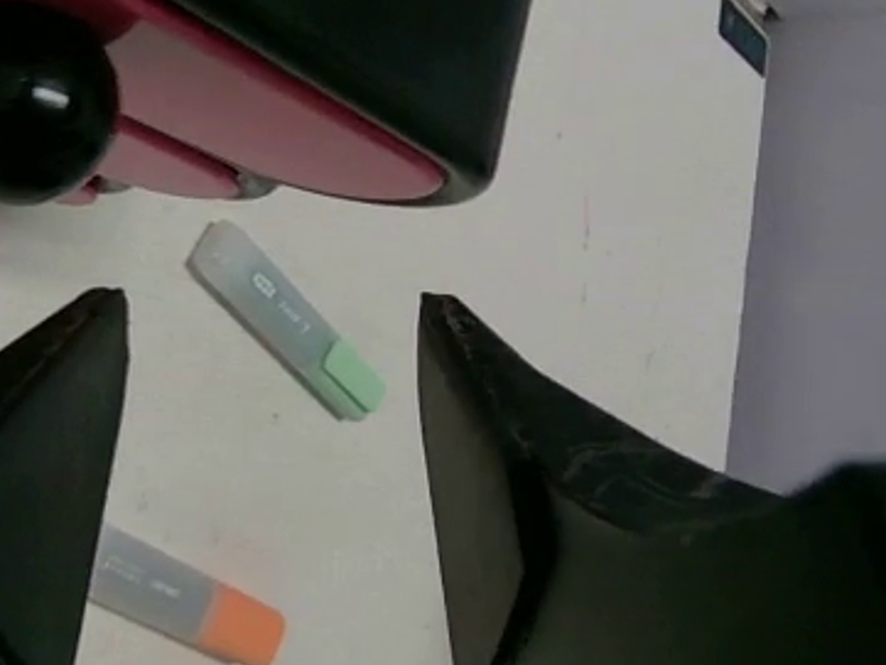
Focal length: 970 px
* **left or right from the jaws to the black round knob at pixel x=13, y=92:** left
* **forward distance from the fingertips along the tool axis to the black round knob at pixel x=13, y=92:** 1.4 centimeters
